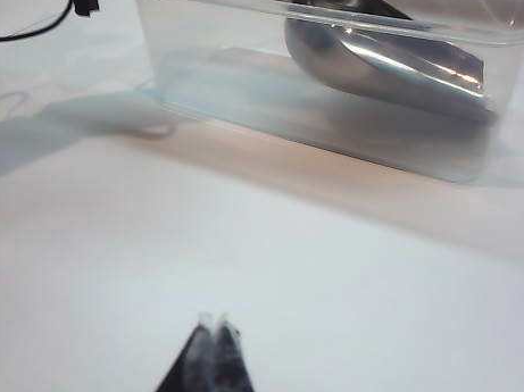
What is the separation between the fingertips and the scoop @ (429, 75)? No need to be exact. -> approx. 25 centimeters
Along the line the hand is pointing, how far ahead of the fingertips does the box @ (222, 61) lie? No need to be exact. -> approx. 29 centimeters
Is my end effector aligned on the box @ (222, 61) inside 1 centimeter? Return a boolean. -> false
